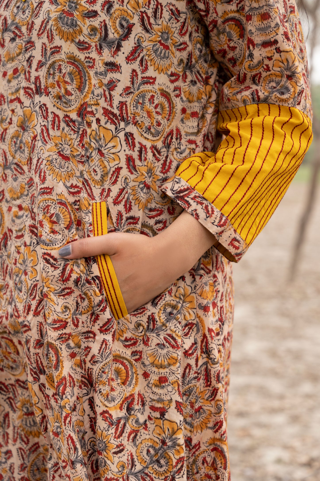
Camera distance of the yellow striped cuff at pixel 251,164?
696 mm
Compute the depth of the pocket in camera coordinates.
692 mm
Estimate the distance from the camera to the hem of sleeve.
699 mm
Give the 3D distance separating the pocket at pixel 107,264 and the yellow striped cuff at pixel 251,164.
194 mm
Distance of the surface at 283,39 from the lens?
694 mm
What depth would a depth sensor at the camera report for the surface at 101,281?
693 mm
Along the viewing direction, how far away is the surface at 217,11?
711 mm
